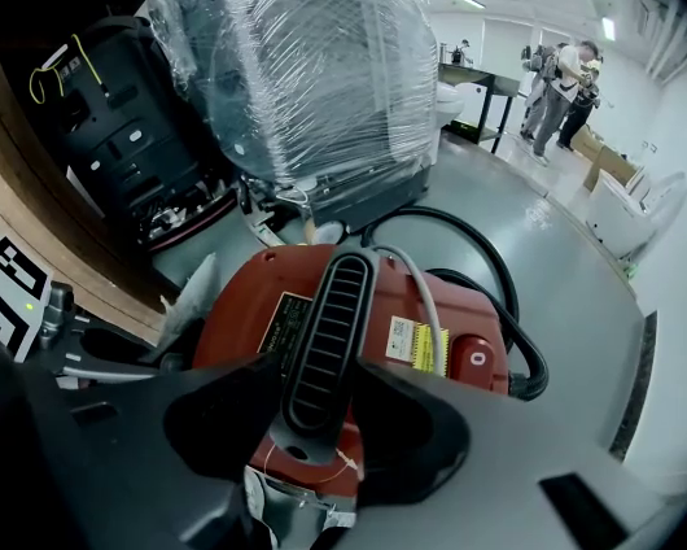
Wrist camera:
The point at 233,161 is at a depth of 49.9 centimeters.
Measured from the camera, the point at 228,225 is 79.7 centimeters away.
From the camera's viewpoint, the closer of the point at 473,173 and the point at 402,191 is the point at 402,191.
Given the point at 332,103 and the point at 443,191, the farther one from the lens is the point at 443,191.
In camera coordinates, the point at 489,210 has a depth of 79.1 centimeters.
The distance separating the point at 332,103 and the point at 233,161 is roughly 36.9 centimeters.
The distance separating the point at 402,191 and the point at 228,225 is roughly 76.5 centimeters.
